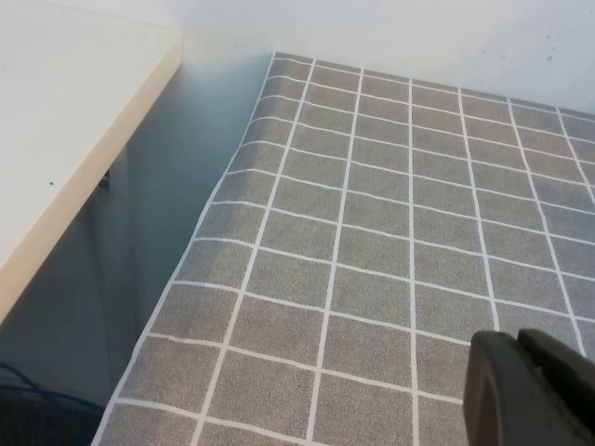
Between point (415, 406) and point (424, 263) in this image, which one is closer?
point (415, 406)

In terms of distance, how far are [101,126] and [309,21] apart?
0.23 meters

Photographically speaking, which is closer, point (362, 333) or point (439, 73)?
point (362, 333)

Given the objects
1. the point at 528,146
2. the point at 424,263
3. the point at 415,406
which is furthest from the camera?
the point at 528,146

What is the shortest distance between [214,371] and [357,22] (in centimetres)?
38.0

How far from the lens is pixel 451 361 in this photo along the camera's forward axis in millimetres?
310

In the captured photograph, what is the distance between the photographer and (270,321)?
313 millimetres

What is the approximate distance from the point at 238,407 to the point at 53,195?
7.33 inches

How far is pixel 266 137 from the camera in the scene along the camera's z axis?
0.45 m

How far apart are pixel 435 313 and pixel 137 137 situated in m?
0.44

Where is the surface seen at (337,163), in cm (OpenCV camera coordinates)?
(3.4, -5.2, 44.0)

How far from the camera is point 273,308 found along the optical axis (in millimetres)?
319

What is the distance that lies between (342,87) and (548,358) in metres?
0.46

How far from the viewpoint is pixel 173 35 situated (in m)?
0.56

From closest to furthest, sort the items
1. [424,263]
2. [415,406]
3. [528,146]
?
[415,406] → [424,263] → [528,146]

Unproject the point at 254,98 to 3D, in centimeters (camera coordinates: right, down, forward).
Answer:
(-4.3, -14.0, 59.8)

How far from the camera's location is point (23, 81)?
0.46 meters

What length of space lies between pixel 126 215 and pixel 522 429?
2.159ft

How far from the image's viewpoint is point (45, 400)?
969 mm

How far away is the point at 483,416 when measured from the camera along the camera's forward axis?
0.329 ft

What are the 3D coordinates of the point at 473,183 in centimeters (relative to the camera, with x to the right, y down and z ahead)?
(14.2, -3.7, 44.8)

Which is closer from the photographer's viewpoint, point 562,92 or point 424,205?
point 424,205

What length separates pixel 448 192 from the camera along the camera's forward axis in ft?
1.42
